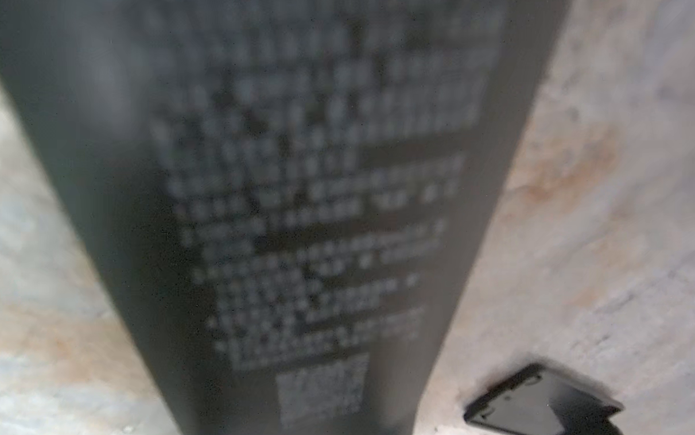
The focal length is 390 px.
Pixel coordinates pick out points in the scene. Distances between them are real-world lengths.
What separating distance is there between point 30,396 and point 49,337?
16 mm

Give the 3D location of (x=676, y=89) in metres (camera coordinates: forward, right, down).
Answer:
(0.058, 0.041, -0.015)

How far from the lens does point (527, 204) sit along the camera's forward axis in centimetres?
6.3

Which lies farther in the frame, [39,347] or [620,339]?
[620,339]

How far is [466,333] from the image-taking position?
0.080 meters

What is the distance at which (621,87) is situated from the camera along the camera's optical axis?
55mm

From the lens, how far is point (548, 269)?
0.245 feet

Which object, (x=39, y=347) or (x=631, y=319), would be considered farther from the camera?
(x=631, y=319)

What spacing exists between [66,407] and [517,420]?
0.373 feet

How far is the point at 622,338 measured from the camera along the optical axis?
100 mm

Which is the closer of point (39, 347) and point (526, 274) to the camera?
point (39, 347)

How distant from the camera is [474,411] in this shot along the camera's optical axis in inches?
3.95

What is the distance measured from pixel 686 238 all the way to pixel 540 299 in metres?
0.027

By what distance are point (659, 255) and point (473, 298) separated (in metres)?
0.037

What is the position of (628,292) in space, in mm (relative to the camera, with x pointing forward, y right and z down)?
(87, 57, 15)

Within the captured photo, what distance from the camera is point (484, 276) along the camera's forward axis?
71 millimetres

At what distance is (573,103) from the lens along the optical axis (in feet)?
0.178

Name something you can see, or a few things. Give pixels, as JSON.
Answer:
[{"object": "long black plastic remote control", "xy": [301, 187]}]
